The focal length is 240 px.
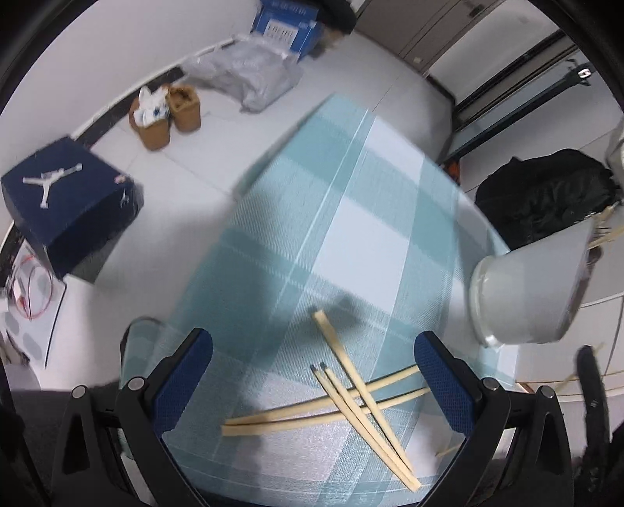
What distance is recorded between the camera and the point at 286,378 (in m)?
0.13

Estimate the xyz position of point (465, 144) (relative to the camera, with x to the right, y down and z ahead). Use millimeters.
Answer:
(684, -535, 797)

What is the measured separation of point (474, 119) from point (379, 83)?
64.3 cm

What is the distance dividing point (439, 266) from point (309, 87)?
99.0cm

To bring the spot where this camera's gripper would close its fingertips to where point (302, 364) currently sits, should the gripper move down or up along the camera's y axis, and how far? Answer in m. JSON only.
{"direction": "down", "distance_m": 0.025}

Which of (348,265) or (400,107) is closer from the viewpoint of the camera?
(348,265)

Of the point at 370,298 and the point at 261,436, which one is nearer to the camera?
the point at 261,436

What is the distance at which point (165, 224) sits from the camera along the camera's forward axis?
503 millimetres

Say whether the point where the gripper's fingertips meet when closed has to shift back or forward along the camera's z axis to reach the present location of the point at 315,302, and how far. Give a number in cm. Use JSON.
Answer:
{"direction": "forward", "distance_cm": 2.2}

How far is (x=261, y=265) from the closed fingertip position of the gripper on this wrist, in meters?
0.05

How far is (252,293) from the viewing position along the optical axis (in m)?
0.14

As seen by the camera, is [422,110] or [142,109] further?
[422,110]

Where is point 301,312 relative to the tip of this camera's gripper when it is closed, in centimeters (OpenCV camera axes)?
(-0.5, -0.6, 1.6)

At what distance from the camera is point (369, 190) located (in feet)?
0.64

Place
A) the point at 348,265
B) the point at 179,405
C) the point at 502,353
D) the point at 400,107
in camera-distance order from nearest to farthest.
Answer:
the point at 179,405
the point at 348,265
the point at 502,353
the point at 400,107

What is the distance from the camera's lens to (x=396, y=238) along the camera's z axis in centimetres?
19.3

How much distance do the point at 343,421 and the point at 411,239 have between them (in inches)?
6.27

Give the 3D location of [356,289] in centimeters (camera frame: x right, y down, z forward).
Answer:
(3.3, 1.6, 16.6)

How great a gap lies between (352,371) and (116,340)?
54.3cm

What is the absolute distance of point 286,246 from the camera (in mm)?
153

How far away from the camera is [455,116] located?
1.45 m

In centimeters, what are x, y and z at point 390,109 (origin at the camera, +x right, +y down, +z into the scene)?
(42.1, -82.4, 102.2)

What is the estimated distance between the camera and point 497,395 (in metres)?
0.05

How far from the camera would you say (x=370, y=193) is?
7.64 inches

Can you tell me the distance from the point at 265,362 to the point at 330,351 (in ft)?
0.14

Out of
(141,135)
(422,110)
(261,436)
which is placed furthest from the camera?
(422,110)

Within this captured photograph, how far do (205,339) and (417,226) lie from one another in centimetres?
20.0
